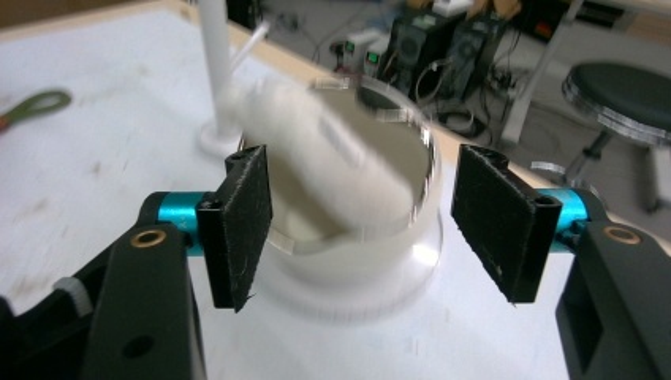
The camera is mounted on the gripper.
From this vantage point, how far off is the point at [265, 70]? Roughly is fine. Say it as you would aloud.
Forty-five centimetres.

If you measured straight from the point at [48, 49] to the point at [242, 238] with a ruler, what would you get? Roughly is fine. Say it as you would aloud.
Fifty-two centimetres.

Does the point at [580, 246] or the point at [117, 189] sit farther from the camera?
The point at [117, 189].

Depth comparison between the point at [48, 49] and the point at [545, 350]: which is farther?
The point at [48, 49].

